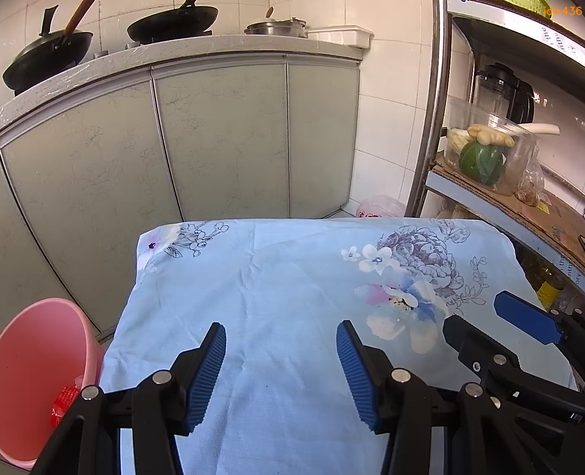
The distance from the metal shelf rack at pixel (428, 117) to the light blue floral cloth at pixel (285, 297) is 44 centimetres.
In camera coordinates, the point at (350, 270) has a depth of 28 centimetres.
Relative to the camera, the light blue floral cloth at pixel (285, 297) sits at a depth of 25 centimetres.
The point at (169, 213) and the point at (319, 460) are 66 centimetres apart.
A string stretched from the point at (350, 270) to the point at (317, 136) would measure 73 centimetres.
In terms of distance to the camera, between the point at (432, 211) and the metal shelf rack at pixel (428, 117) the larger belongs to the point at (432, 211).
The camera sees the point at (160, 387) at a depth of 6 centimetres.
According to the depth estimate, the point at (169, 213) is 64 centimetres from the camera.
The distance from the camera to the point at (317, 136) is 88 centimetres.
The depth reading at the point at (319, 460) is 13 centimetres.
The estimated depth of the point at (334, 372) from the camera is 19 centimetres.
